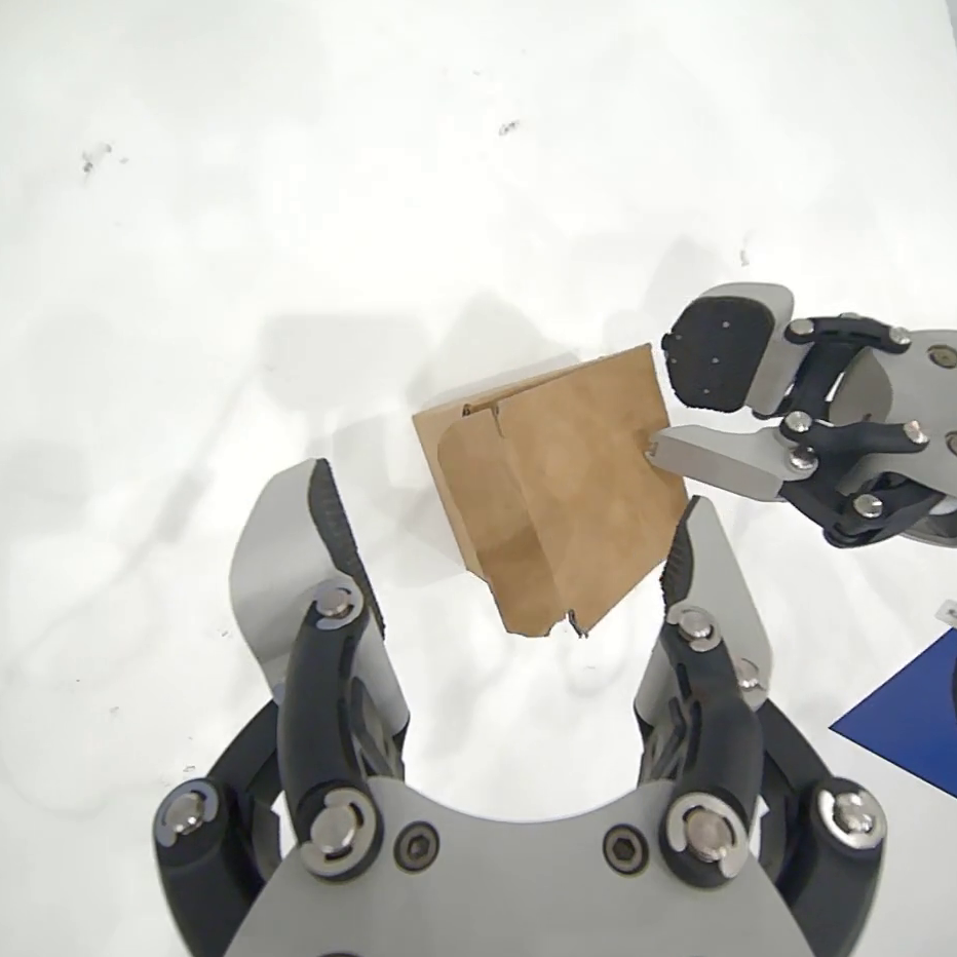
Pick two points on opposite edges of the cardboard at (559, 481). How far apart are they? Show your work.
True span ≈ 8.2 cm
Endpoints: (530, 379), (599, 619)
Apparent span = √((599 − 530)² + (619 − 379)²) = 250 px
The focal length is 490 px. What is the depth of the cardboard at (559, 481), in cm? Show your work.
Depth = focal length × true span ÷ apparent span = 490 × 8.2 ÷ 250 = 16.1 cm
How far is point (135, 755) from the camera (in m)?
0.204
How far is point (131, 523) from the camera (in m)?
0.194
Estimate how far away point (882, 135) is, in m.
0.328
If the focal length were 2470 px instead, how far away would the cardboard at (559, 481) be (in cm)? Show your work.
Depth = focal length × true span ÷ apparent span = 2470 × 8.2 ÷ 250 = 81.0 cm
